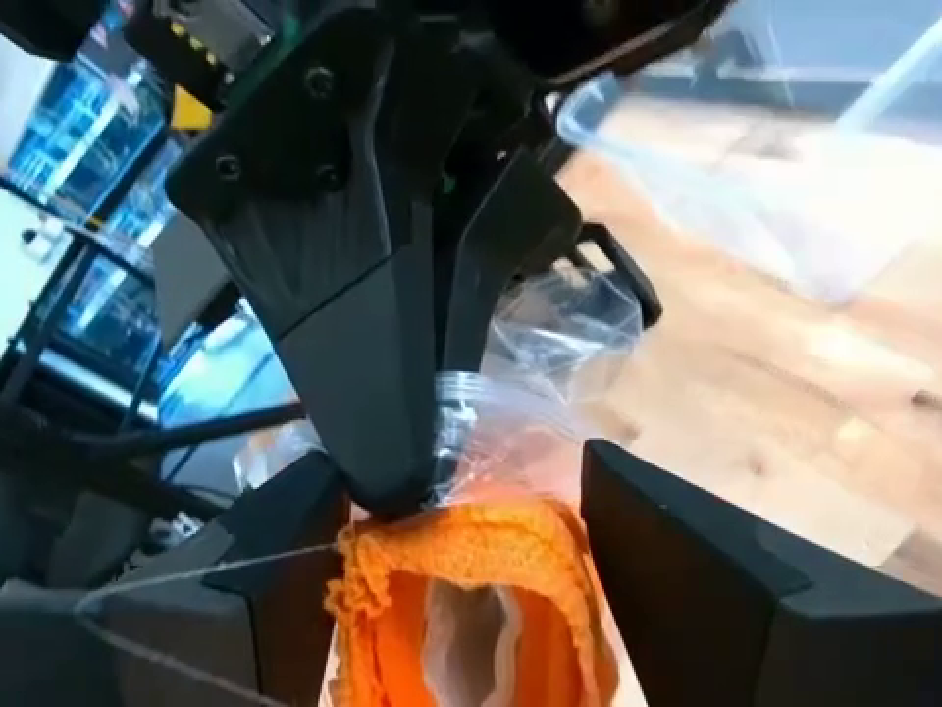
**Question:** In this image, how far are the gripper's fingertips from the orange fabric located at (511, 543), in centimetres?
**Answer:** It measures 1.8 centimetres.

